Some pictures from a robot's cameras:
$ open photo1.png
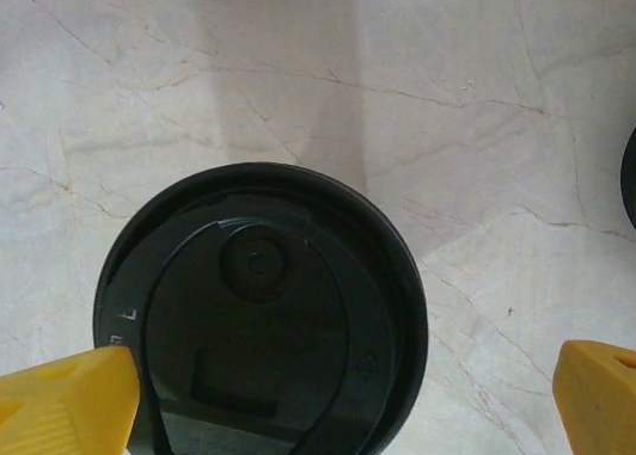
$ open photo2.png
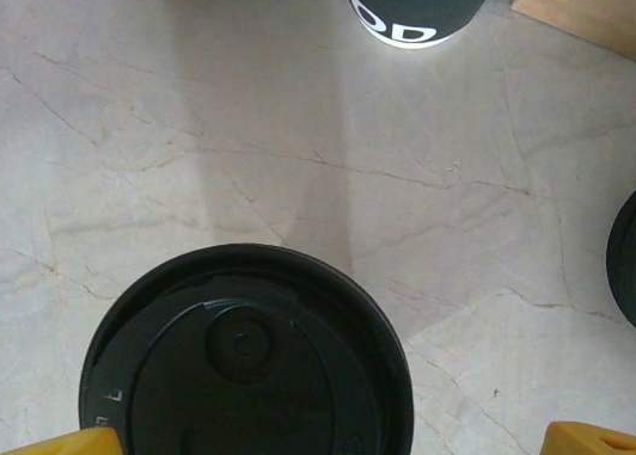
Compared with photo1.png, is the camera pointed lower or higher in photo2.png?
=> higher
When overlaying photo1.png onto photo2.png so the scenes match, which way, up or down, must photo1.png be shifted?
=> down
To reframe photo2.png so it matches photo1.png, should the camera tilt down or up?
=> down
